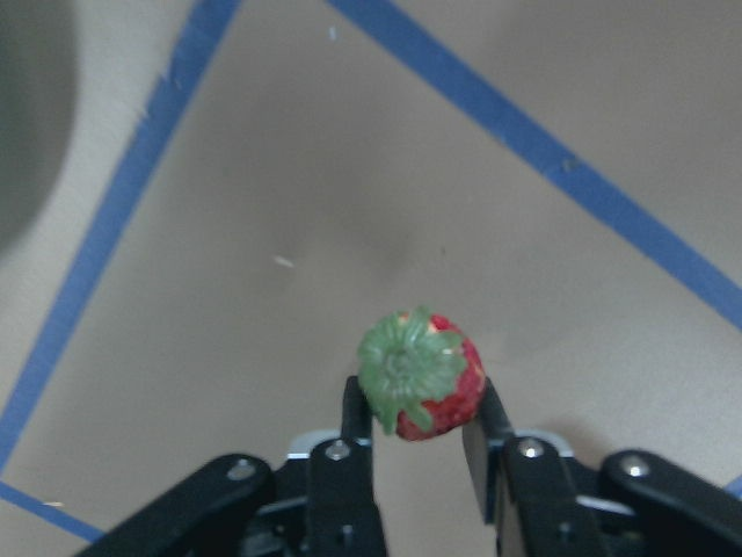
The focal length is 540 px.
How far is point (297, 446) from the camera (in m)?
0.114
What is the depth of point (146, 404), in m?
0.200
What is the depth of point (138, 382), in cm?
19.6
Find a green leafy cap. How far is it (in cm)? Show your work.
Location: (413, 362)
Opposite edges: (376, 416), (432, 327)
Size in the image = sqrt((432 - 376)^2 + (416 - 327)^2) = 105 px
Real size: about 2.6 cm
Distance = focal length * real size / size in the image = 540 * 2.6 / 105 = 13.4 cm
